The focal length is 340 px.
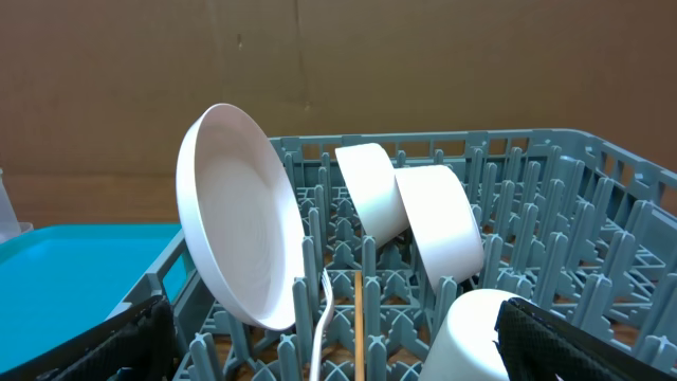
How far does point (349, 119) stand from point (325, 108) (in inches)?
1.79

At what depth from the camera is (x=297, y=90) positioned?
581 millimetres

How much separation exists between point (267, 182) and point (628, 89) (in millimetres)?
557

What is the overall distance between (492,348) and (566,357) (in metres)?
0.102

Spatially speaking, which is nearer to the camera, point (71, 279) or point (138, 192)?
point (71, 279)

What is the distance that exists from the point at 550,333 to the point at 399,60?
0.524 m

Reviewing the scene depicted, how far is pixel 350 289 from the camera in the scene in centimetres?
33.7

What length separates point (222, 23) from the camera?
55.0 centimetres

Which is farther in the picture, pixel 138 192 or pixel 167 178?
pixel 167 178

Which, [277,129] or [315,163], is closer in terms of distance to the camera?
[315,163]

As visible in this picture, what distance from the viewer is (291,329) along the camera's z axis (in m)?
0.289

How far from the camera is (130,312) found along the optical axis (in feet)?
0.260

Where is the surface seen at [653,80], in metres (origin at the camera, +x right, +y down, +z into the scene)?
(0.472, -0.160, 0.506)

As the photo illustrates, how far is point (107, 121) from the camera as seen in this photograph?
65.9cm

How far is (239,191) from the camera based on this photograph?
0.998 ft

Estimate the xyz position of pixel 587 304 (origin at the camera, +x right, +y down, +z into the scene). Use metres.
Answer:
(0.202, 0.093, 0.273)

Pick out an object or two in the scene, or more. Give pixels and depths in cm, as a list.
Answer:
- bowls (439, 222): 26.0 cm
- cup (481, 339): 16.3 cm
- plate (238, 217): 28.9 cm

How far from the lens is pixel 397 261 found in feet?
1.221
